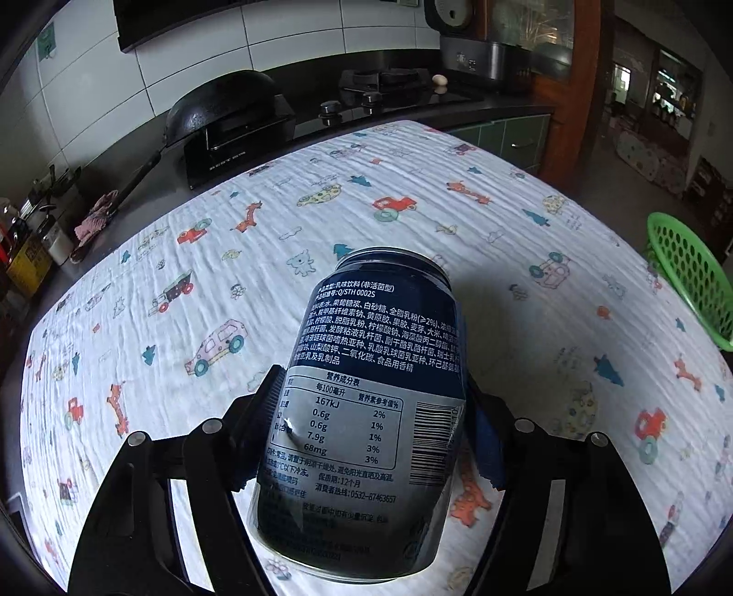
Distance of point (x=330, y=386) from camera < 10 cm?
Yes
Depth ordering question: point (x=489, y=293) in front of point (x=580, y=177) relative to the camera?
Yes
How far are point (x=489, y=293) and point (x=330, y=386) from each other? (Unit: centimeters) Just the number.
14.3
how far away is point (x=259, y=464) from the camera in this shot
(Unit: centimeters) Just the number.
7.5
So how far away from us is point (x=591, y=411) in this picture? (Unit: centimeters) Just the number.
12.2
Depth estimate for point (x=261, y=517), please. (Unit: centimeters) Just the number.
6.2
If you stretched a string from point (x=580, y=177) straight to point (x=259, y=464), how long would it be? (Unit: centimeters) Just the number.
139.9
